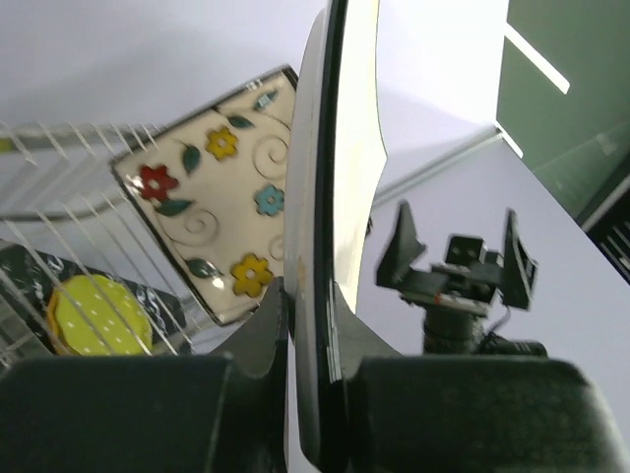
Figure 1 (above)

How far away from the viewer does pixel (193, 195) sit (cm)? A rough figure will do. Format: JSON {"answer_cm": 41}
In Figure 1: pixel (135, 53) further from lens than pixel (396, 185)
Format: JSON {"answer": false}
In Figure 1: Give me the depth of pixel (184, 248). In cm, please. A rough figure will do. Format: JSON {"answer_cm": 41}
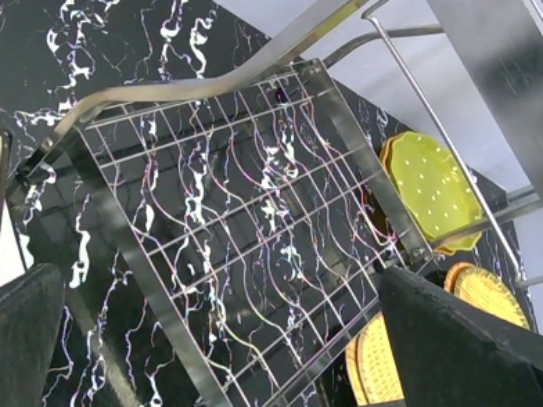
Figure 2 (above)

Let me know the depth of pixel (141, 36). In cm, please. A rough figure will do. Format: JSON {"answer_cm": 59}
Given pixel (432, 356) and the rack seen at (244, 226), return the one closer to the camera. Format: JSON {"answer": "pixel (432, 356)"}
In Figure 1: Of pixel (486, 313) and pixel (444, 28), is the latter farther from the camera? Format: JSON {"answer": true}
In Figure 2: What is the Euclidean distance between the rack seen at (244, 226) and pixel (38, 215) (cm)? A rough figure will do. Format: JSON {"answer_cm": 22}
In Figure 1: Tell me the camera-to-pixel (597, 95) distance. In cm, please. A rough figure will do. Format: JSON {"answer_cm": 170}
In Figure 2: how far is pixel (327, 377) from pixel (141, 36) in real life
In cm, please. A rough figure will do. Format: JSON {"answer_cm": 42}
